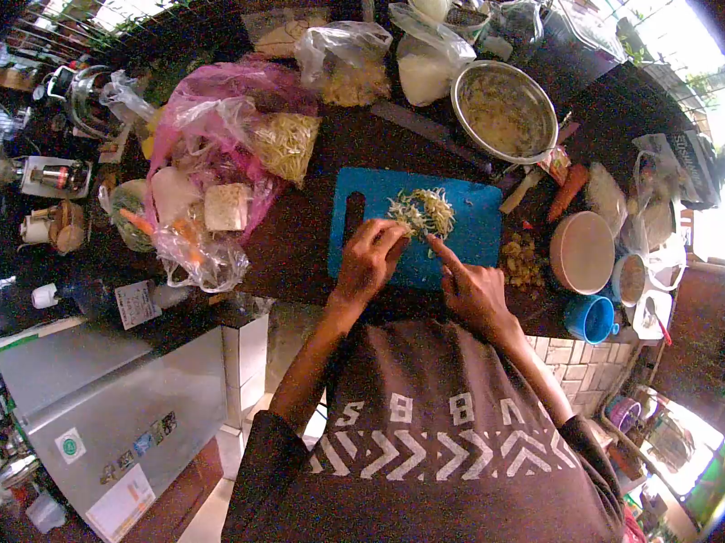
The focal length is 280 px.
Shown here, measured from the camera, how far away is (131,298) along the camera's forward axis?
793 mm

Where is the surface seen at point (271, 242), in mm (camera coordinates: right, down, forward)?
(-160, -52, 473)

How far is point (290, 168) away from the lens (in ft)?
1.40

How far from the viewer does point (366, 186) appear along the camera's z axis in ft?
1.50

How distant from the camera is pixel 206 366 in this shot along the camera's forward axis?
1022 millimetres

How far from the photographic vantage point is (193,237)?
1.406 ft

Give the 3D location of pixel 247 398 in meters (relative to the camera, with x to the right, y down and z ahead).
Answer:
(-0.593, 0.656, 1.253)

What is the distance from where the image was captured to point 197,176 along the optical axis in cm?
41.9

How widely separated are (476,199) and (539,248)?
15.6cm

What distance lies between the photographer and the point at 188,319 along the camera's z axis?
3.185ft

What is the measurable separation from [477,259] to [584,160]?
34.4cm

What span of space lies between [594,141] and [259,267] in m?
0.76

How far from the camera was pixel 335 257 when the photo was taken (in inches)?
18.76

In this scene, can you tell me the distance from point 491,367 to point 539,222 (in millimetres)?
305

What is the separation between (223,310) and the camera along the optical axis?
3.604 ft

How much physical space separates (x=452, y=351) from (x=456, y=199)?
0.26m

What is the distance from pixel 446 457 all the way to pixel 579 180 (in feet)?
1.83

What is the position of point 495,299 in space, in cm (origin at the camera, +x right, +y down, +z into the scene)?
(19.6, 4.0, 37.7)
